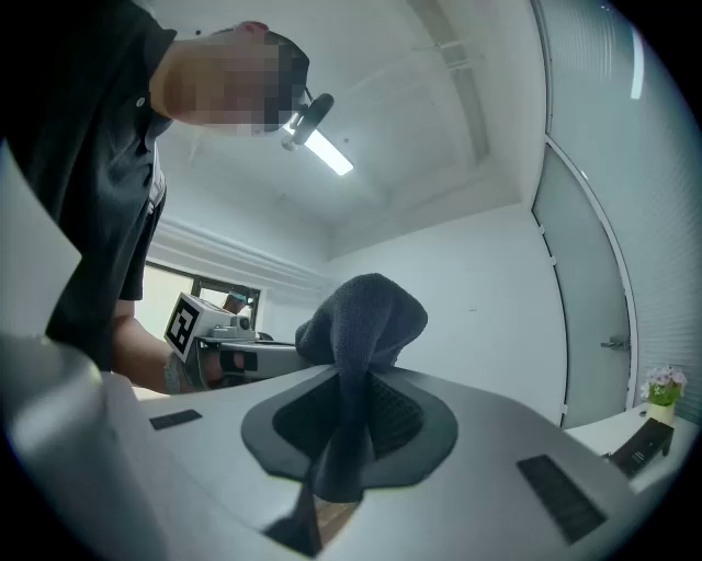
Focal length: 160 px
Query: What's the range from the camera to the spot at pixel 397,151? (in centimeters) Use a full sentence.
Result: The spot at pixel 397,151 has a depth from the camera of 189.1 centimeters.
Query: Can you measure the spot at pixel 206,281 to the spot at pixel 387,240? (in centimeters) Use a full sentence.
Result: The straight-line distance between the spot at pixel 206,281 and the spot at pixel 387,240 is 261.9 centimeters.
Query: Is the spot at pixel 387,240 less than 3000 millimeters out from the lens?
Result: Yes
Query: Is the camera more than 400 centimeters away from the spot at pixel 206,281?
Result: No
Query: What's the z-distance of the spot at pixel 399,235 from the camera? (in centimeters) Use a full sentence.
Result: The camera sees the spot at pixel 399,235 at a depth of 230.3 centimeters.
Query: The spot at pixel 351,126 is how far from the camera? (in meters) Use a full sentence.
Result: Looking through the camera, the spot at pixel 351,126 is about 1.578 meters away.
